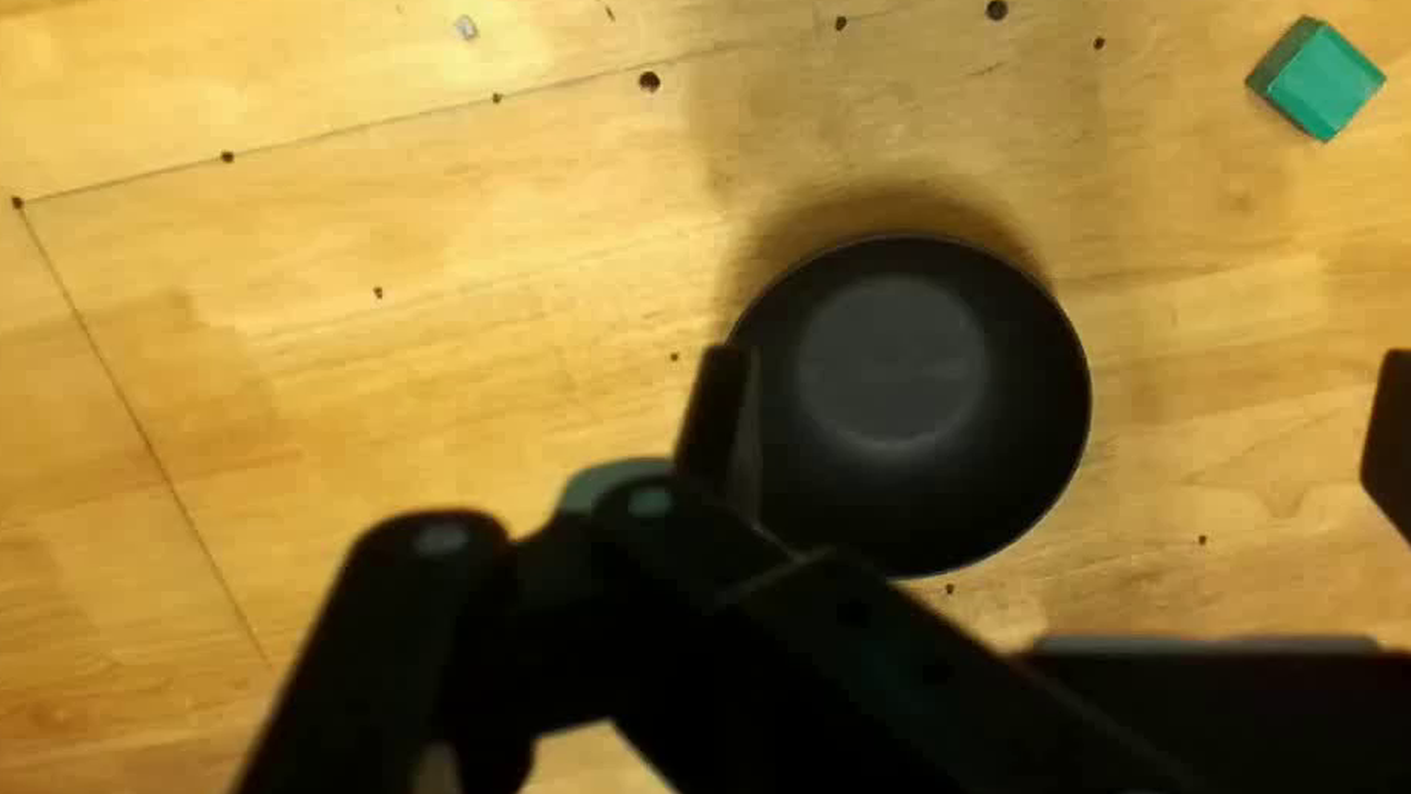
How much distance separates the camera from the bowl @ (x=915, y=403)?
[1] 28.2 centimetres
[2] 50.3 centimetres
2

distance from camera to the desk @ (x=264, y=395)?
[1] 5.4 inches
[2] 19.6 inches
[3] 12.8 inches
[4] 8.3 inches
2

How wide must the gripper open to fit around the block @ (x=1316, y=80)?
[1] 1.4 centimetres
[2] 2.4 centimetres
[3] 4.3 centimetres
3

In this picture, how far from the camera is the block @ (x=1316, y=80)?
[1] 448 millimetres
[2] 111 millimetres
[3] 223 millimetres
1

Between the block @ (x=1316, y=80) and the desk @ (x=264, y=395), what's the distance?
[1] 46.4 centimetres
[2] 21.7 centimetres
1

